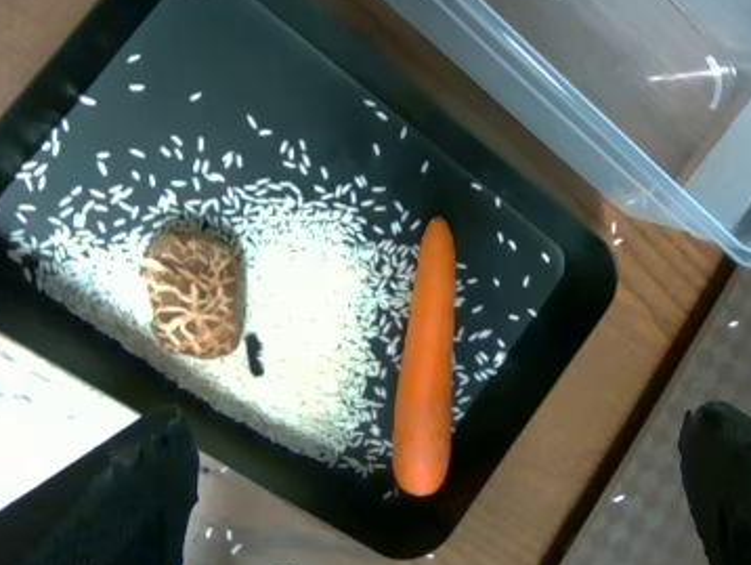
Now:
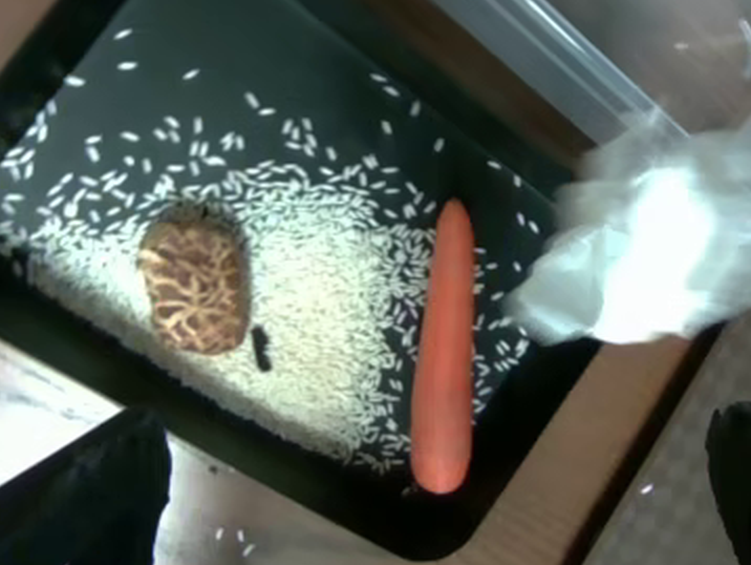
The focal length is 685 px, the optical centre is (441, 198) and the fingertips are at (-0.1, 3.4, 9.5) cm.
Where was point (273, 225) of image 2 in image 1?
[268, 239]
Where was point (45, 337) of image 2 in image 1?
[53, 339]
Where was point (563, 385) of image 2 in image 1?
[537, 394]
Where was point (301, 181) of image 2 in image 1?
[295, 198]
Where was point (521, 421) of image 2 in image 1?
[497, 428]
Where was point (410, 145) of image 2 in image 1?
[397, 167]
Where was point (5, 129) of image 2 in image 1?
[22, 143]
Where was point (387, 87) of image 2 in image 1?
[377, 112]
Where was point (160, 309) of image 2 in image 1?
[161, 315]
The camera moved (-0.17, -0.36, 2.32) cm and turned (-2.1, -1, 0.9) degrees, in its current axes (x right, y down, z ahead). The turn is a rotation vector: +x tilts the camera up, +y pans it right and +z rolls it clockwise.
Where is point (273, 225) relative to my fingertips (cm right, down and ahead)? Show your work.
In image 1: (268, 239)
Lens distortion: small, but the point shifts too little to triangulate reliably
Depth by eye: about 31.4 cm
Right of the camera = (x - centre x) * depth / focal length = (273 - 441) * 31.4 / 685 = -7.7 cm
Down from the camera = (y - centre y) * depth / focal length = (225 - 198) * 31.4 / 685 = 1.2 cm
Offset = (right, down, depth) - fingertips = (-7.7, 1.2, 31.4) - (-0.1, 3.4, 9.5) = (-7.6, -2.2, 21.9) cm
Would closing now pinch that exact spot? no
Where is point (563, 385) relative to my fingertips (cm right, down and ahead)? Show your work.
In image 1: (537, 394)
Lens distortion: small
With the camera's turn undone = (537, 394) rotated by (2.1, 1, -0.9) degrees = (551, 366)
Disparity in y = 366 - 385 = -19 px
Pixels from centre = 366 - 198 = 168 px
Depth = (focal length * move down - pixels from centre * move ahead) / disparity = (685 * (-0.36) - 168 * 2.32) / (-19) = (-246.6 - 389.76) / (-19) = -636.36 / (-19) = 33.5 cm
Right of the camera = (x - centre x) * depth / focal length = (563 - 441) * 33.5 / 685 = 6.0 cm
Down from the camera = (y - centre y) * depth / focal length = (385 - 198) * 33.5 / 685 = 9.1 cm
Offset = (right, down, depth) - fingertips = (6.0, 9.1, 33.5) - (-0.1, 3.4, 9.5) = (6.1, 5.7, 24.0) cm
Would closing now pinch that exact spot? no
